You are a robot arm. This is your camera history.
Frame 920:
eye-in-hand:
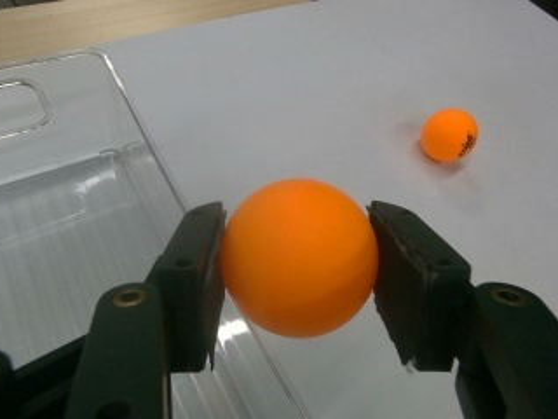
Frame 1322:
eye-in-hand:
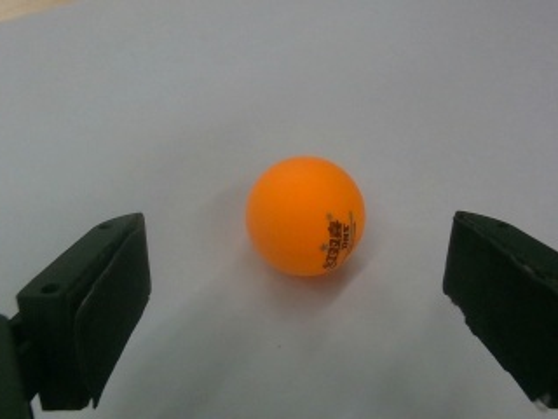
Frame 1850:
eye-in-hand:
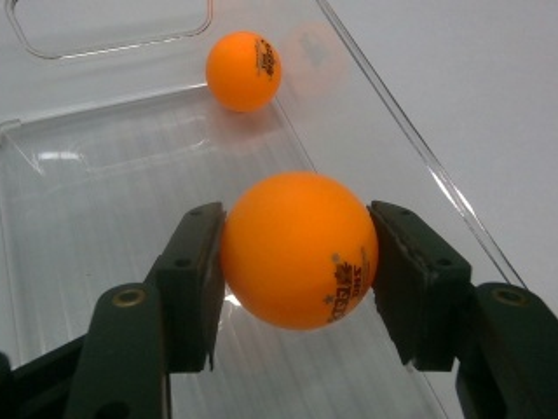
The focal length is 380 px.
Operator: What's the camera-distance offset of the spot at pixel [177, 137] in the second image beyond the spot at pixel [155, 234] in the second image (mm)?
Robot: 30
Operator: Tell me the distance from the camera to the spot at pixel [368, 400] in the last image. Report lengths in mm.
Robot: 163
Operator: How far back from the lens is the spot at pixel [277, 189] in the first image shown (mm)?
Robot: 80
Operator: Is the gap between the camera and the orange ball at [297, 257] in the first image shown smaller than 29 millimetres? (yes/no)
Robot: no
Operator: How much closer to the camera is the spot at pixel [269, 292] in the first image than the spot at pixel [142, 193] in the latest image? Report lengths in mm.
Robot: 113
